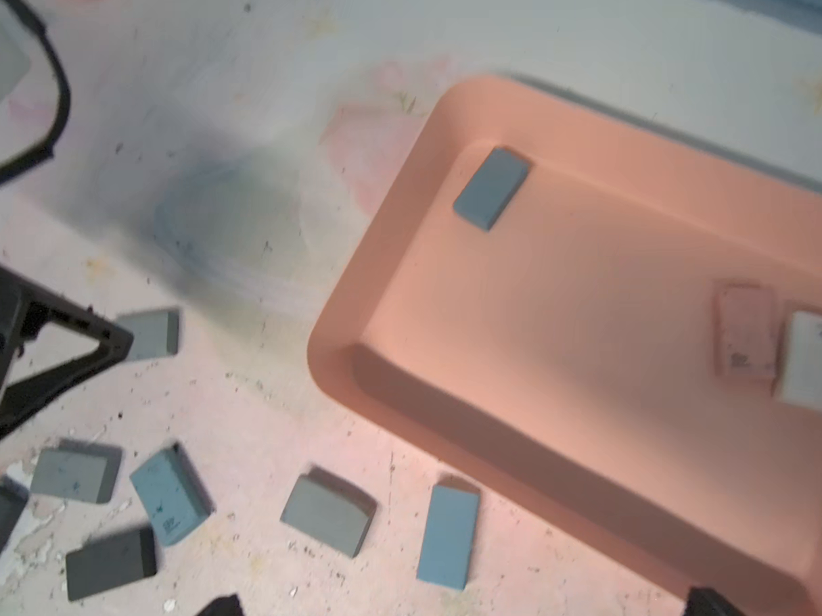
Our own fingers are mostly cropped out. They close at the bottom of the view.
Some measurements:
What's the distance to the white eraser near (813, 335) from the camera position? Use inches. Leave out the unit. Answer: 9.4
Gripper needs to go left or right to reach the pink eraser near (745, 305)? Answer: right
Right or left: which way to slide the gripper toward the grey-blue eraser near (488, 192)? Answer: right
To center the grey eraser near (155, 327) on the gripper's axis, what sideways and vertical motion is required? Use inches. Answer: 7.4 left / 1.1 down
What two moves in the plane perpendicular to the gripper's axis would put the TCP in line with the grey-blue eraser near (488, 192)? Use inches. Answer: 0.8 right / 1.8 up
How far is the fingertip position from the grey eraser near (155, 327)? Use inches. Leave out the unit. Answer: 10.8
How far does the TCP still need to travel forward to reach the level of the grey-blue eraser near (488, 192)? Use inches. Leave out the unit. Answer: 8.7
